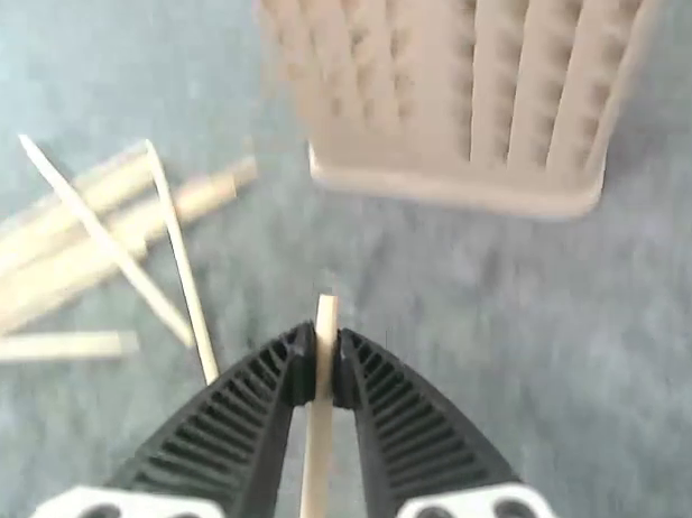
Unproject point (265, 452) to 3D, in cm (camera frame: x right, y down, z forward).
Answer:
(-1.5, 3.5, 9.3)

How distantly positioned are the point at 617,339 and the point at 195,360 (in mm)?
182

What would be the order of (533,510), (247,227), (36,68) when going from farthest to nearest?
(36,68)
(247,227)
(533,510)

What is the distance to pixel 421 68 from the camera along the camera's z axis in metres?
0.181

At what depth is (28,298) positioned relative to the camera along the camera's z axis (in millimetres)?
279

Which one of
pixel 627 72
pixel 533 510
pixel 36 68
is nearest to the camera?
pixel 533 510

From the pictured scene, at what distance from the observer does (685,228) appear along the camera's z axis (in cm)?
22.4

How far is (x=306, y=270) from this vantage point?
25.2 cm

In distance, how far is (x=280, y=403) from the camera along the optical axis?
10.7 cm

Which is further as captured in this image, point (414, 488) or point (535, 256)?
point (535, 256)

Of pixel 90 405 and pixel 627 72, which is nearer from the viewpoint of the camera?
pixel 627 72

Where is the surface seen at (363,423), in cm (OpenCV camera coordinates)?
(0.4, 3.3, 10.1)

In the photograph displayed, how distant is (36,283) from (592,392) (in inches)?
11.16

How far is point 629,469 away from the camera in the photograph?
17.4 centimetres

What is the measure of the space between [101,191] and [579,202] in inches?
10.79

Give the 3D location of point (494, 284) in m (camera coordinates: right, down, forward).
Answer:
(0.067, 0.011, 0.227)

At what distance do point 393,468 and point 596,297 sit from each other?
0.534ft

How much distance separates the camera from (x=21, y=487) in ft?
0.711

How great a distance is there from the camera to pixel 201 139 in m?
0.330

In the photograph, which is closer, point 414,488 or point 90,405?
point 414,488

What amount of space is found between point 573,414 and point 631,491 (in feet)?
0.100

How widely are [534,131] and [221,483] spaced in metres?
0.161

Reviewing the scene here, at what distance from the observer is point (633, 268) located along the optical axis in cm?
21.8
